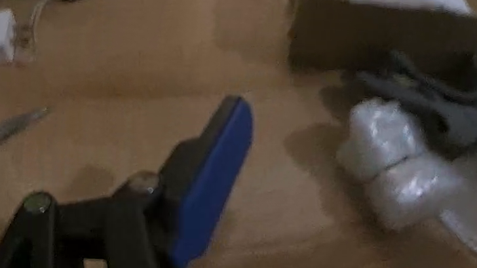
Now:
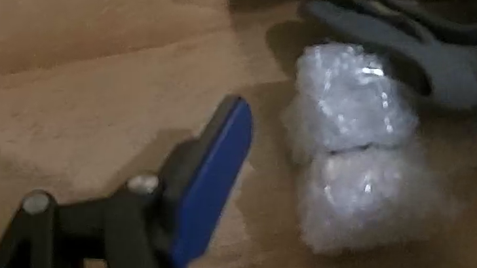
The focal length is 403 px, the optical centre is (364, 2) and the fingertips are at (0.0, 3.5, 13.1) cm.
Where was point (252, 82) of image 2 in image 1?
[313, 124]
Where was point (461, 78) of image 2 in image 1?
[465, 124]
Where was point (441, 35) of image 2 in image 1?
[448, 98]
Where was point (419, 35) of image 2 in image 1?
[433, 97]
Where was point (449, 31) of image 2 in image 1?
[453, 96]
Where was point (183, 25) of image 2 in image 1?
[254, 79]
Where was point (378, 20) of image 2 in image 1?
[405, 86]
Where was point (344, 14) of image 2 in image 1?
[382, 81]
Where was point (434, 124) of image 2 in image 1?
[450, 155]
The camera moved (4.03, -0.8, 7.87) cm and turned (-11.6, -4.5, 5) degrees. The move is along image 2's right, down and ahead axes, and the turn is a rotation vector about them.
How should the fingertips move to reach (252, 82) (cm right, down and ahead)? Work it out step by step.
Match in image 1: (313, 124)
Lens distortion: small
Without the rotation = (313, 124) rotated by (11.6, 4.5, -5) degrees = (353, 41)
Disparity in x = 353 - 252 = 101 px
Pixels from centre = 353 - 364 = -11 px
Depth = (focal length * move right - pixels from centre * move ahead) / disparity = (403 * 4.03 - (-11) * 7.87) / 101 = (1624.09 - (-86.57)) / 101 = 1710.66 / 101 = 16.9 cm
Right of the camera: about -4.9 cm
Down from the camera: about 3.5 cm
From the fingertips = (right, down, depth) - fingertips = (-4.9, 3.5, 16.9) - (0.0, 3.5, 13.1) = (-4.9, 0.0, 3.8) cm
Between the fingers? no
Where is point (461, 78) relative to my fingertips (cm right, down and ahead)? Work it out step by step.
Match in image 1: (465, 124)
Lens distortion: too large to triangulate
Depth by eye: about 13.6 cm
Right of the camera: about 3.4 cm
Down from the camera: about 2.7 cm
From the fingertips = (right, down, depth) - fingertips = (3.4, 2.7, 13.6) - (0.0, 3.5, 13.1) = (3.4, -0.8, 0.5) cm
Between the fingers? maybe
